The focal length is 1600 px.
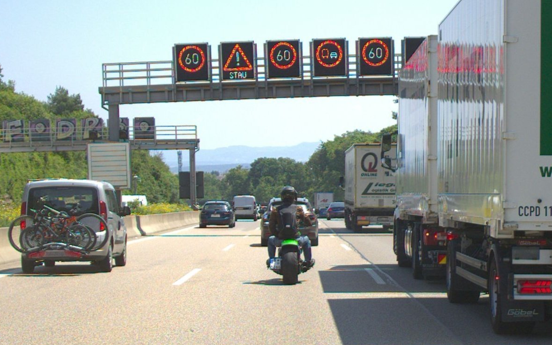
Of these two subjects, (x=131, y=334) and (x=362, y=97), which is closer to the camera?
(x=131, y=334)

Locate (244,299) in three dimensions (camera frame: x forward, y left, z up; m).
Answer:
(22.28, 0.43, -1.76)

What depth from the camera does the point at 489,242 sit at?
20.3 m

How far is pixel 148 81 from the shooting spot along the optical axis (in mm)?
67112

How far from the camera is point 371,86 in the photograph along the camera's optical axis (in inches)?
2633

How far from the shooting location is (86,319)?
18644mm

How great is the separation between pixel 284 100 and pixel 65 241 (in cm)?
3739

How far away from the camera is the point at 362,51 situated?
66188 millimetres

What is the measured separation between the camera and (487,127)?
18744 mm

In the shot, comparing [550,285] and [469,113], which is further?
[469,113]

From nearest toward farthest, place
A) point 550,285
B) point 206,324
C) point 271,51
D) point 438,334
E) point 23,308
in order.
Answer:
1. point 550,285
2. point 438,334
3. point 206,324
4. point 23,308
5. point 271,51

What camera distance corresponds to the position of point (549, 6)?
15509 millimetres

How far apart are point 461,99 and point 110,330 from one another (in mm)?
7239

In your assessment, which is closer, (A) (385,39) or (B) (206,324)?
(B) (206,324)

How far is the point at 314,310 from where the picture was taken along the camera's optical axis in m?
20.3

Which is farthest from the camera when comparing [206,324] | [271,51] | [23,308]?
[271,51]

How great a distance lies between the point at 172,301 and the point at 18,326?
388 cm

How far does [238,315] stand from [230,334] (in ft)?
9.00

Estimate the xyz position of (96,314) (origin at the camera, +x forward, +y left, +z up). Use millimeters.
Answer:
(19505, 2180, -1722)

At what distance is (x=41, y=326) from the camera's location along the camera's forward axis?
58.6ft

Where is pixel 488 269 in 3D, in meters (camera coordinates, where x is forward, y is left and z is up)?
(21.04, -2.81, -1.27)

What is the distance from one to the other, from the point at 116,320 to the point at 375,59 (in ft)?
158

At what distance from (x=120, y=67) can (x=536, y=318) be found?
52732mm
